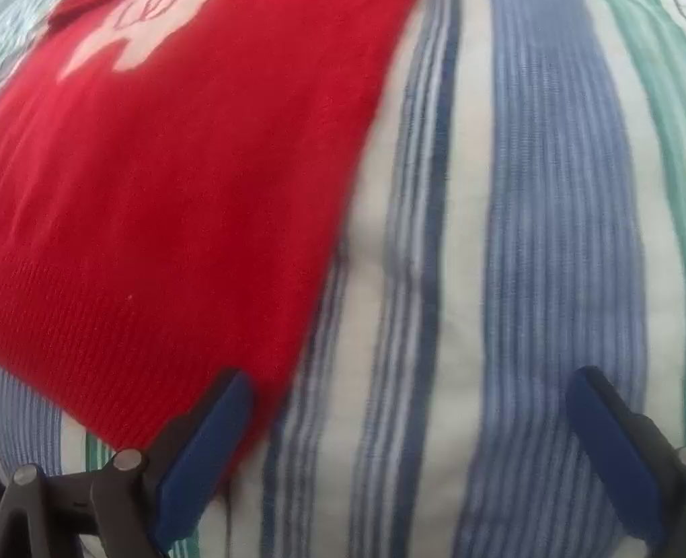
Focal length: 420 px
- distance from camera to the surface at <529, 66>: 5.3 inches
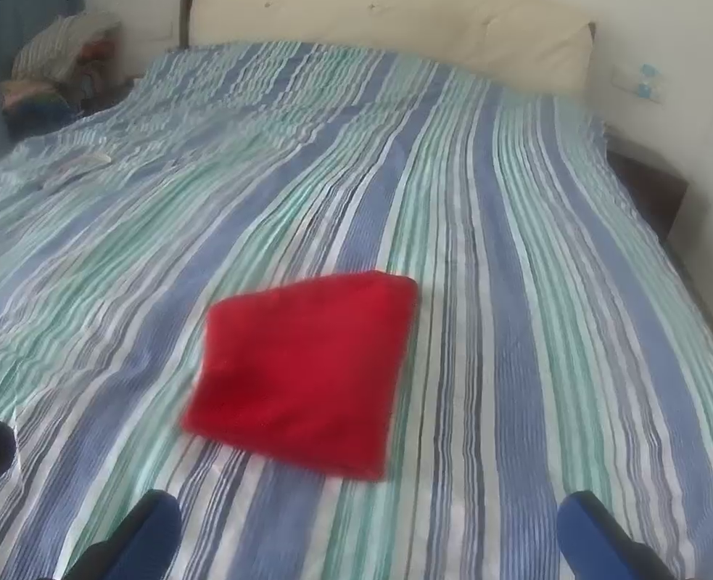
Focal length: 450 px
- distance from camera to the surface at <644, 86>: 57.6 inches
